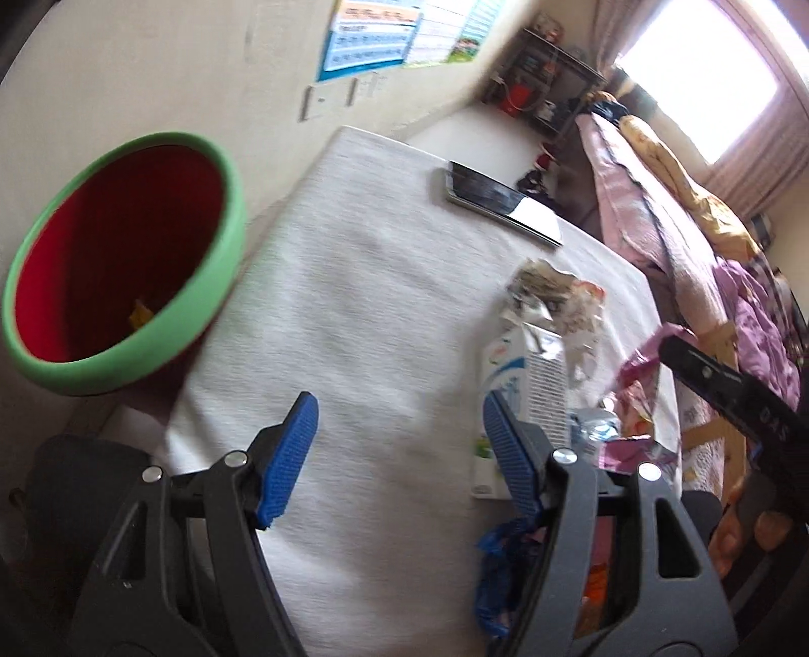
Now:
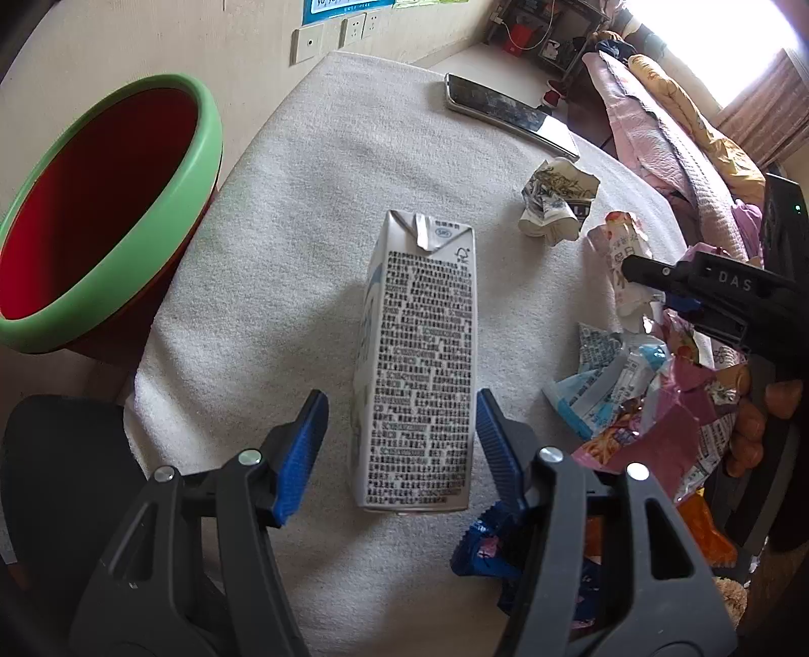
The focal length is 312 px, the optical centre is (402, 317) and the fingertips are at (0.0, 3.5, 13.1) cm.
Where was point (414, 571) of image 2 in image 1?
[402, 602]
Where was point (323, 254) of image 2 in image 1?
[334, 346]
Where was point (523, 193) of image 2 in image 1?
[507, 288]
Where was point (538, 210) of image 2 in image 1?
[518, 309]
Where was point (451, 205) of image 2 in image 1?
[443, 303]
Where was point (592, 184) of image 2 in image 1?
[568, 281]
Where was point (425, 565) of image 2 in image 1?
[417, 597]
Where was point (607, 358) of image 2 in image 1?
[567, 442]
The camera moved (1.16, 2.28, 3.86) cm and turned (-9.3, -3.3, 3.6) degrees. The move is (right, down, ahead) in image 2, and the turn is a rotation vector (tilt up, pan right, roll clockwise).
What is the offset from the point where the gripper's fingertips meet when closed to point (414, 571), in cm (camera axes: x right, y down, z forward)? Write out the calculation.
In image 1: (402, 602)
Lens distortion: too large to triangulate
Depth by eye ≈ 11.7 cm
Right of the camera ≈ 0.6 cm
Down from the camera ≈ 12.7 cm
Offset = (right, down, depth) - fingertips = (0.6, 12.7, 11.7) - (0.0, 3.5, 13.1) = (0.6, 9.2, -1.4) cm
Between the fingers? no
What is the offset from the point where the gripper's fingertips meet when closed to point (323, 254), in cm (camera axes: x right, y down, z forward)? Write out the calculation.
In image 1: (334, 346)
Lens distortion: small
Without the rotation = (334, 346) rotated by (9.3, 3.3, -3.6) degrees = (353, 299)
Shift in y = 299 - 254 = 45 px
Pixels from centre = 299 - 317 = -18 px
Depth = (focal length * move down - pixels from centre * move ahead) / shift = (312 * 2.28 - (-18) * 3.86) / 45 = (711.36 - (-69.48)) / 45 = 780.84 / 45 = 17.4 cm
Right of the camera ≈ -4.6 cm
Down from the camera ≈ -3.6 cm
Offset = (right, down, depth) - fingertips = (-4.6, -3.6, 17.4) - (0.0, 3.5, 13.1) = (-4.6, -7.1, 4.3) cm
Between the fingers? no
